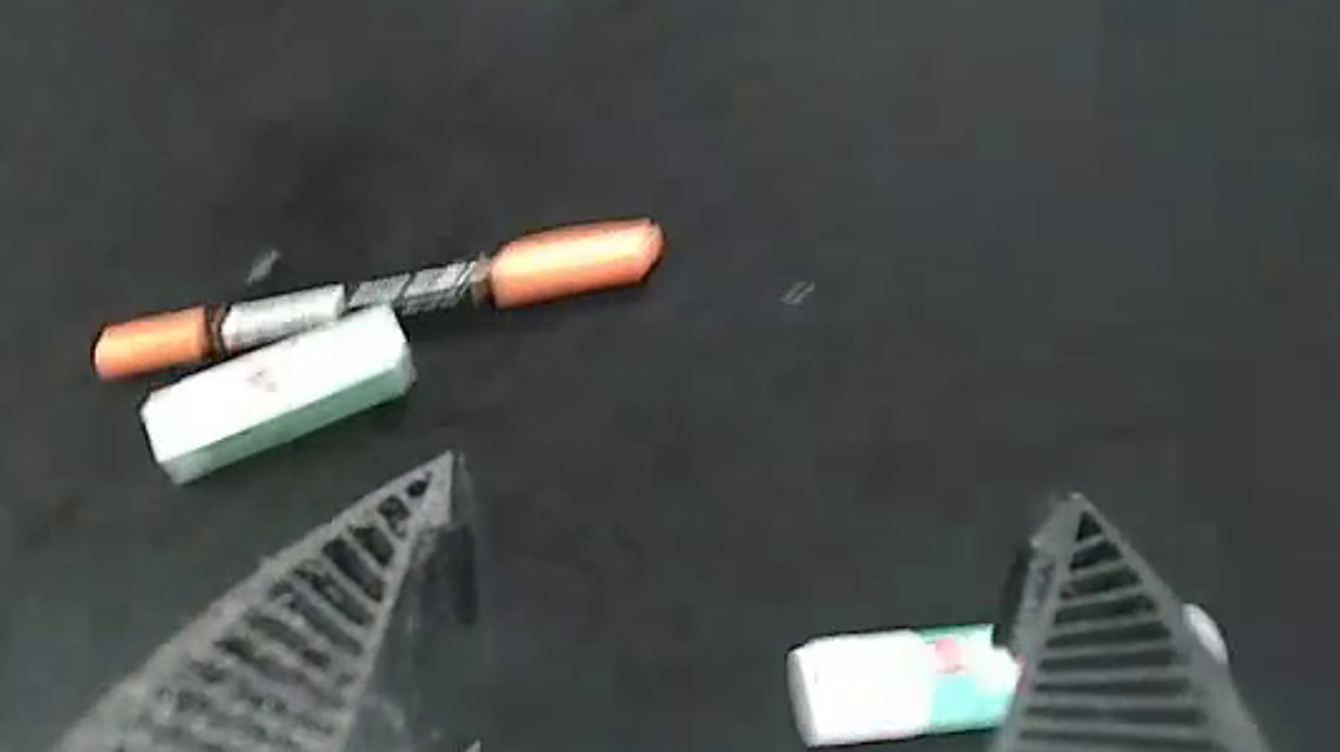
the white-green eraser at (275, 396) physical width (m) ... 0.022
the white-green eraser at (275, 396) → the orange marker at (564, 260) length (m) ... 0.079
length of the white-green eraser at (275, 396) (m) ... 0.063
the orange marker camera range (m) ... 0.290
